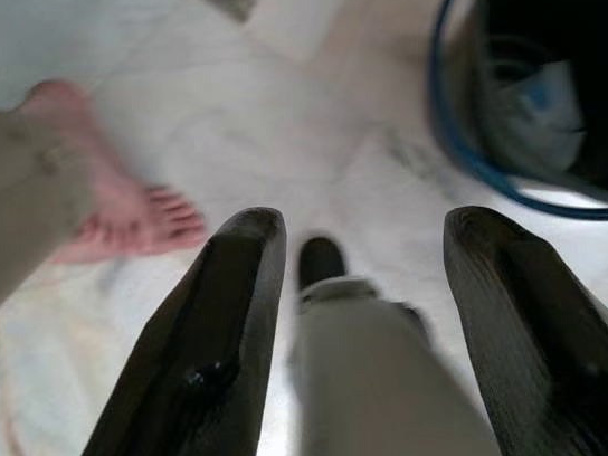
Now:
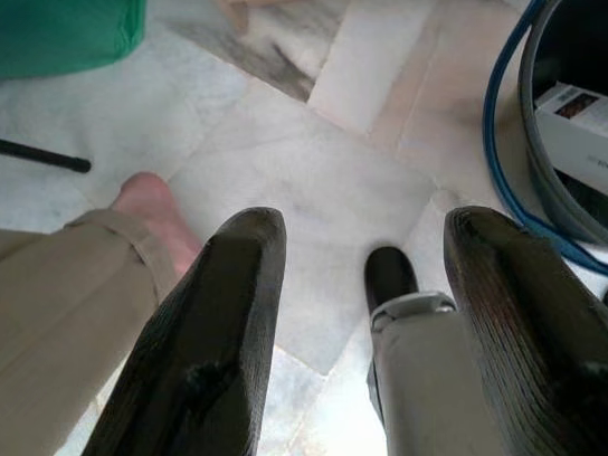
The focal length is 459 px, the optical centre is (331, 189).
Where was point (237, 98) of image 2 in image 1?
[167, 13]
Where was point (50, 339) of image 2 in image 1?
out of view
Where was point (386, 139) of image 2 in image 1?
[326, 70]
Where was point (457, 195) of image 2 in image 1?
[394, 132]
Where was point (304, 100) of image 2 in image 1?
[241, 22]
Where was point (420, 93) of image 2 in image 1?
[364, 25]
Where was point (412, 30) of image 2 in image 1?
out of view
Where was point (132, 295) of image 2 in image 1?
[47, 209]
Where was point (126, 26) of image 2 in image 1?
out of view
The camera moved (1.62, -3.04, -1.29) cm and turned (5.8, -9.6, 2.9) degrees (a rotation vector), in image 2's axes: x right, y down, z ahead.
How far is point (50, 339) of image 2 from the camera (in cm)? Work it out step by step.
In image 1: out of view, so can't triangulate
Estimated depth: about 32.9 cm
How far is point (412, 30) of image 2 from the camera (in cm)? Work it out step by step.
In image 1: out of view, so can't triangulate
Estimated depth: about 67.9 cm
